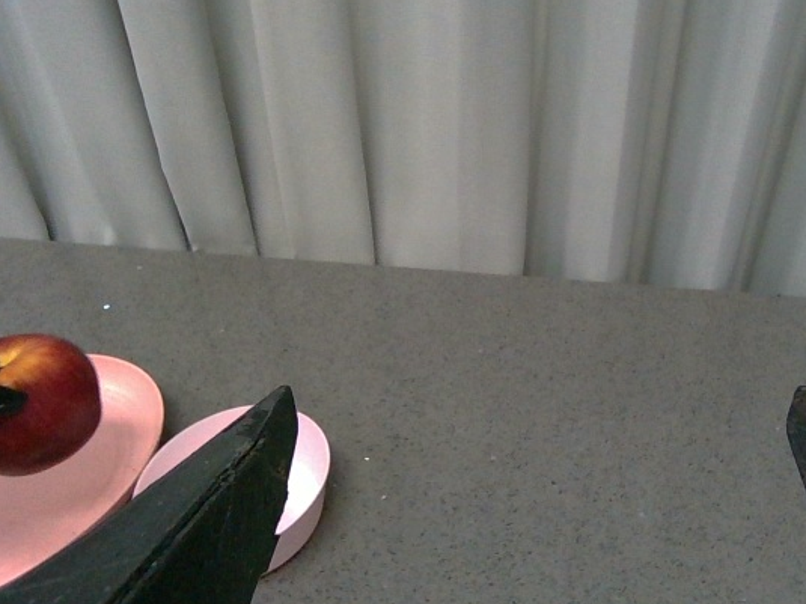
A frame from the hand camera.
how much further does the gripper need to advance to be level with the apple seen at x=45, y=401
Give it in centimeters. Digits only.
19.6
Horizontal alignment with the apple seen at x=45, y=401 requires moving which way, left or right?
left
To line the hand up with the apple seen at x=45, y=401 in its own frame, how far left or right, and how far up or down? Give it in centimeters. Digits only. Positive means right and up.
[-27.5, -18.4]
